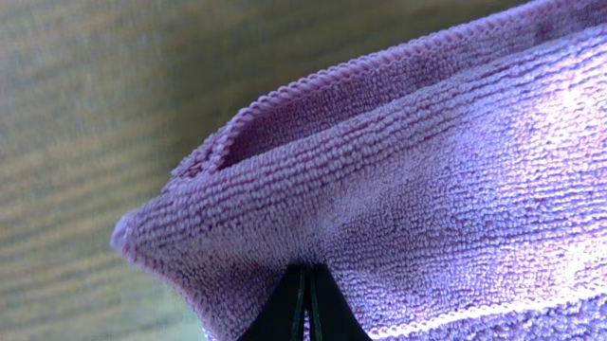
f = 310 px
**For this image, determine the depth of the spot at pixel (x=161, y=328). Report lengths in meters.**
0.100 m

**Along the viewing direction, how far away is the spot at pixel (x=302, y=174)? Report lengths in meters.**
0.066 m

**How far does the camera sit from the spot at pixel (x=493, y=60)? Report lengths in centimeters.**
7.3 cm

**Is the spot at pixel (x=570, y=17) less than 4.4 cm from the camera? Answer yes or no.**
No

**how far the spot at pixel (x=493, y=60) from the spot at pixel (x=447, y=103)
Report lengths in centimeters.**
1.7 cm

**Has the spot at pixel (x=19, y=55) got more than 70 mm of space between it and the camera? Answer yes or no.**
Yes

